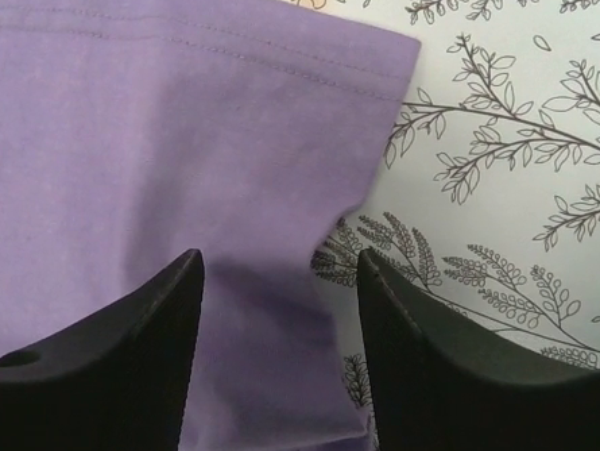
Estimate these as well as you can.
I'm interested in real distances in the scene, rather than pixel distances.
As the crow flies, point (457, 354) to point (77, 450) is 5.3 cm.
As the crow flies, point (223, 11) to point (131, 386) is 12.2 cm.
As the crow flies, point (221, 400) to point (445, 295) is 7.3 cm.
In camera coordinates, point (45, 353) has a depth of 7.9 cm.
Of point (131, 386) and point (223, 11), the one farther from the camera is point (223, 11).
